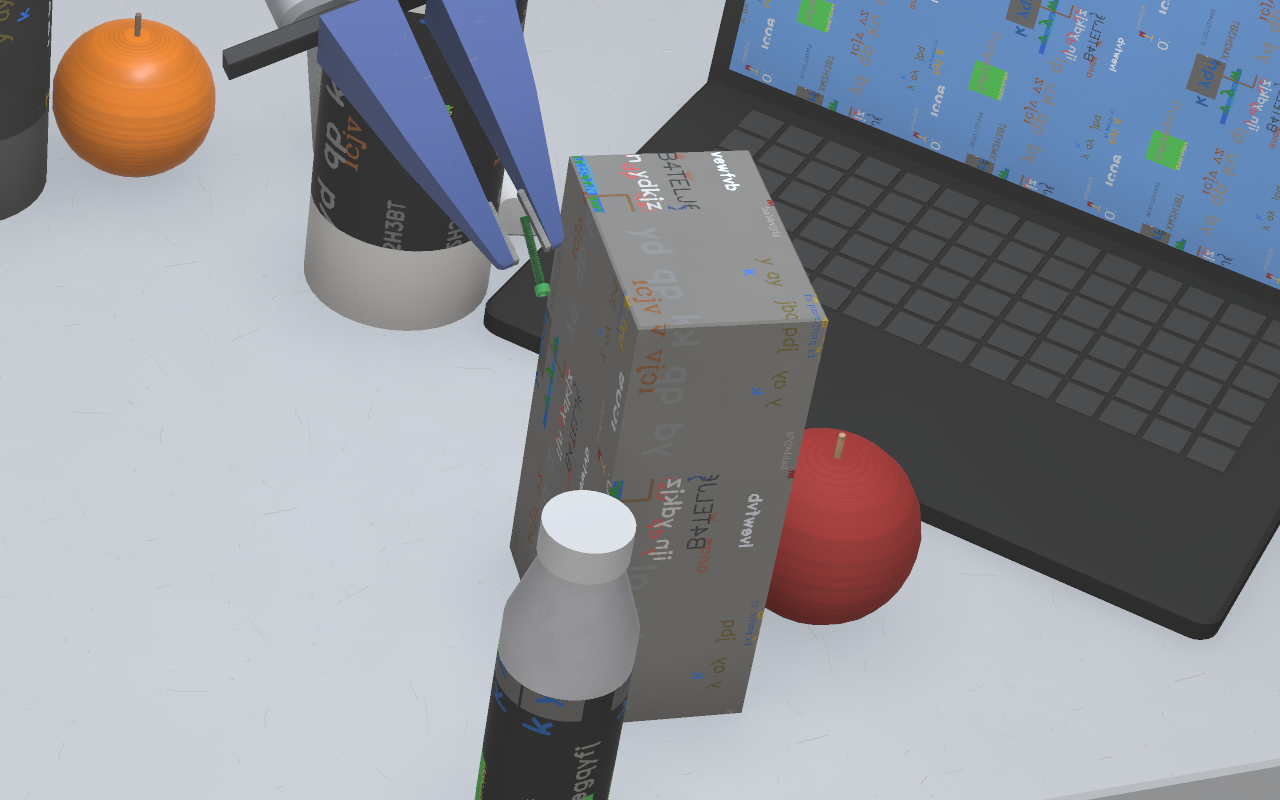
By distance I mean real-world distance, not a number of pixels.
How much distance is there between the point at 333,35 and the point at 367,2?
0.61 inches

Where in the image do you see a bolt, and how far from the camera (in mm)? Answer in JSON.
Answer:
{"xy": [541, 286], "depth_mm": 1025}

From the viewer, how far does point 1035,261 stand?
4.566 ft

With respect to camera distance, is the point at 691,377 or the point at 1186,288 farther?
the point at 1186,288

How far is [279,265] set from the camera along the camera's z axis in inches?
52.66

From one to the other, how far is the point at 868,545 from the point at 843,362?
0.533 feet

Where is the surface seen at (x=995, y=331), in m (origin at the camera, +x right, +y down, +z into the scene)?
(0.146, -0.028, 1.349)

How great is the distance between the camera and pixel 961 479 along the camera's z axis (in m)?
1.27

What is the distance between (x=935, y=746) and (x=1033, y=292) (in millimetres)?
270

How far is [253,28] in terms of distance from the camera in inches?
57.89

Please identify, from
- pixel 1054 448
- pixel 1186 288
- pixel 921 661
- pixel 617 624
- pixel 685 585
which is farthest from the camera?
pixel 1186 288

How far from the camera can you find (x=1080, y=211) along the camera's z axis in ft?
4.64

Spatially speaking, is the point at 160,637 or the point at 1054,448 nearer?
the point at 160,637

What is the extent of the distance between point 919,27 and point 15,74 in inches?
15.21

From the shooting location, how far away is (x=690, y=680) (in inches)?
45.40

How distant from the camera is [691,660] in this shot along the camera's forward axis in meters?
1.15

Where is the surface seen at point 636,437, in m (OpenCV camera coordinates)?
(-0.001, 0.012, 1.072)

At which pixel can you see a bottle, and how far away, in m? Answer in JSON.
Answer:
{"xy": [564, 658], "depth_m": 1.034}

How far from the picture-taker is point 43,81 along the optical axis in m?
1.32
